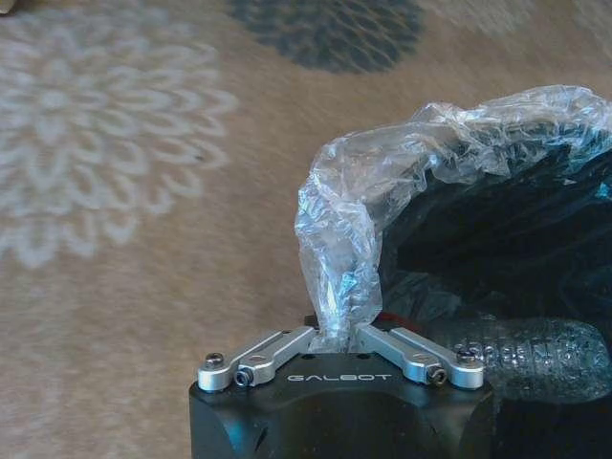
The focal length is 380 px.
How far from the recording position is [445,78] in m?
0.656

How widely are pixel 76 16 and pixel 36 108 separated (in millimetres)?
170

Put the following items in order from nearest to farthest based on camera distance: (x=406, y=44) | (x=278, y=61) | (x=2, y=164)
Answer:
(x=2, y=164), (x=278, y=61), (x=406, y=44)

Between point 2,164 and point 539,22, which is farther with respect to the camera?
point 539,22

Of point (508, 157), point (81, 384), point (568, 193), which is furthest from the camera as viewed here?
point (81, 384)

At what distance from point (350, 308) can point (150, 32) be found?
56.9 cm

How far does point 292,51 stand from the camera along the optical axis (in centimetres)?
60.3

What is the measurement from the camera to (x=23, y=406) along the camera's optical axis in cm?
34.8

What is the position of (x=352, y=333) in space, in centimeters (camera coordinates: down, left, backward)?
(4.5, -2.0, -17.2)

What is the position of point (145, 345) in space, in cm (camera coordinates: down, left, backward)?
(11.6, 16.9, -39.0)

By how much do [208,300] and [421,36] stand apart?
60.5 centimetres

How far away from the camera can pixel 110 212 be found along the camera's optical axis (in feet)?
1.432

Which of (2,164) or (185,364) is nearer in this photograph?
(185,364)

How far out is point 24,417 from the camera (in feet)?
1.131

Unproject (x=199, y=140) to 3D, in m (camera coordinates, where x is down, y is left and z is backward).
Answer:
(-0.126, 0.144, -0.501)

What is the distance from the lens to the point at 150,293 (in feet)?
1.351

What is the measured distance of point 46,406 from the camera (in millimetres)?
351

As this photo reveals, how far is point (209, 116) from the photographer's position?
52.0 centimetres

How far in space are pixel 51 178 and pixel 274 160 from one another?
270 mm

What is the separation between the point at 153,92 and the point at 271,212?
0.782 ft

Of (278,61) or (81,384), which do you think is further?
(278,61)

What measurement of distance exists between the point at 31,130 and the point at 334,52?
1.485 feet

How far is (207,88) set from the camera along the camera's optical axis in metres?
0.537
